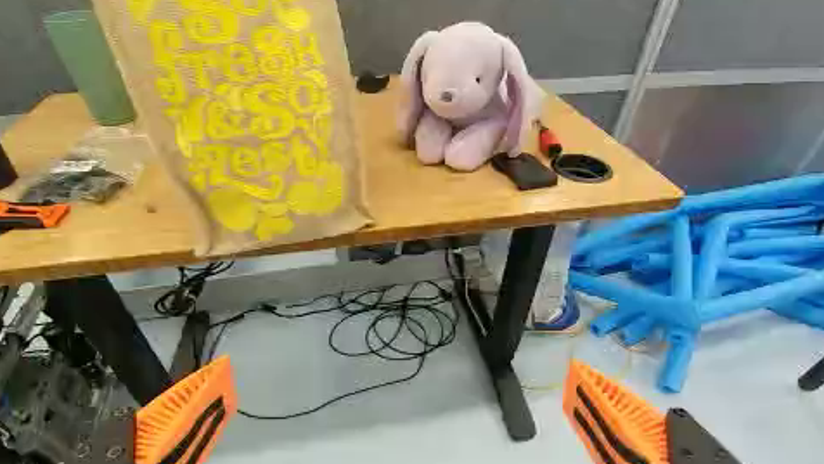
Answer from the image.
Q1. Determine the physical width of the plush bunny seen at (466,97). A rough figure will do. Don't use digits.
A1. Nineteen centimetres

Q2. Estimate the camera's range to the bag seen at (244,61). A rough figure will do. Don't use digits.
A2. Thirty-eight centimetres

